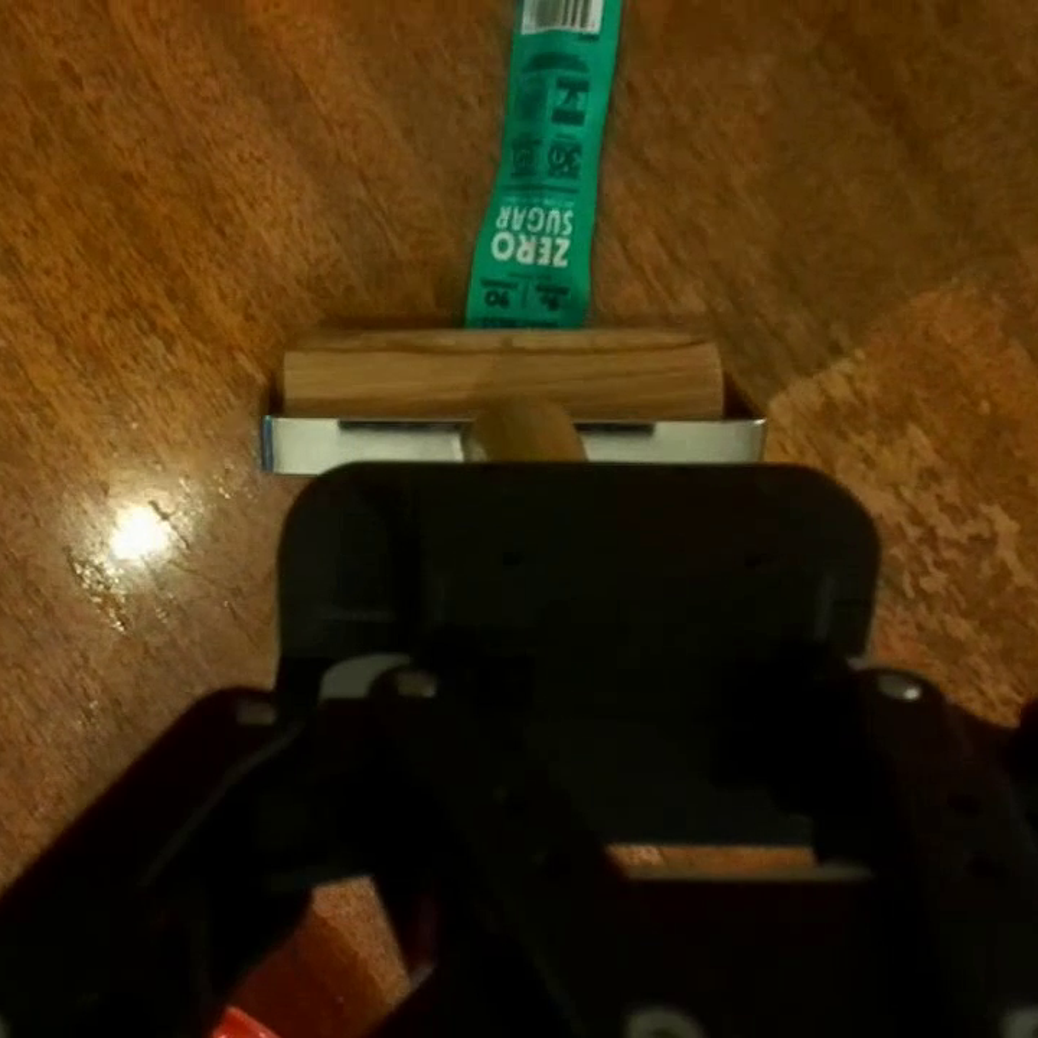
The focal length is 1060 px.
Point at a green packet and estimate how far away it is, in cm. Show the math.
Position in the image: (531, 271)
Edge pixels: (501, 158), (597, 169)
Apparent size = sqrt((597 - 501)**2 + (169 - 158)**2) = 97 px
Real size ~ 2.7 cm
Distance = focal length * real size / apparent size = 1060 * 2.7 / 97 = 29.5 cm
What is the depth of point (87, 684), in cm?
33.0
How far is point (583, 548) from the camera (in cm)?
14.3
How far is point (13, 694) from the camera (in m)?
0.331
